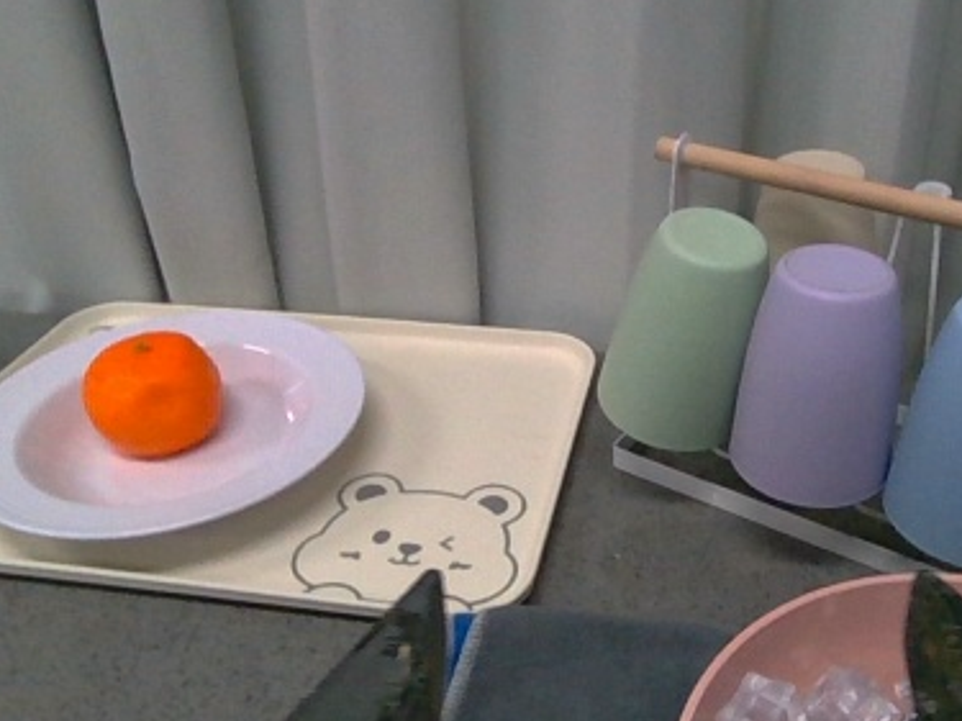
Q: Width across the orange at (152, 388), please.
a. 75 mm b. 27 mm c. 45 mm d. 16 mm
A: a. 75 mm
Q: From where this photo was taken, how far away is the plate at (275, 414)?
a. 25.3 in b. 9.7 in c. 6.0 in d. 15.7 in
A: a. 25.3 in
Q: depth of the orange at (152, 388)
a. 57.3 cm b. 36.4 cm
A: a. 57.3 cm
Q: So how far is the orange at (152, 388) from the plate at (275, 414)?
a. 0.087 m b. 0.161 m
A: a. 0.087 m
